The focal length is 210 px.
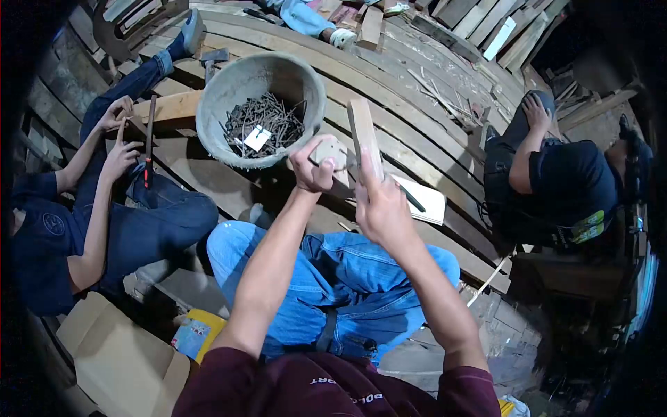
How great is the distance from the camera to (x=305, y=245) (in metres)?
0.52

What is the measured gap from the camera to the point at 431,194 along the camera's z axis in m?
0.64

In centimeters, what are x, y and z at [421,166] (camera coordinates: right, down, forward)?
(27.9, -13.6, 67.0)

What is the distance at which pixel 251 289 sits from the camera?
27.9cm

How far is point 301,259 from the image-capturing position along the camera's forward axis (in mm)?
455

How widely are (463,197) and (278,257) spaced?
2.253ft

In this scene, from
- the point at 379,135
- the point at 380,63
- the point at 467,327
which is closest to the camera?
the point at 467,327

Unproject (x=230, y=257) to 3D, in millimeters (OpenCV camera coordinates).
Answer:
(-197, 93, 348)

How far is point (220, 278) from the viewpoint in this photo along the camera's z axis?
0.36 metres

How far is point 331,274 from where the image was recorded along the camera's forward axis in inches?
20.84

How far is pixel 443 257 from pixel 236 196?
1.878 ft

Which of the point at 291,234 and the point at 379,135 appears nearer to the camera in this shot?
the point at 291,234

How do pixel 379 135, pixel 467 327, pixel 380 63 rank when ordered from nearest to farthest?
pixel 467 327 < pixel 379 135 < pixel 380 63

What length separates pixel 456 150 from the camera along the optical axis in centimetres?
70.5

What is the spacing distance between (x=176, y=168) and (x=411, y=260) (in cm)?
70.4

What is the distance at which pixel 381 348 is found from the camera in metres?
0.45

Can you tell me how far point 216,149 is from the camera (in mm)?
366

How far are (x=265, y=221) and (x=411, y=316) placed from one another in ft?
1.33

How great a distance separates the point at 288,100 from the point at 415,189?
45.7 centimetres

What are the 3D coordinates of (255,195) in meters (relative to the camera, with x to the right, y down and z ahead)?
(-0.279, -0.040, 0.683)

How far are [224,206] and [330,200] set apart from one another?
0.32 metres

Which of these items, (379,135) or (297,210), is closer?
(297,210)
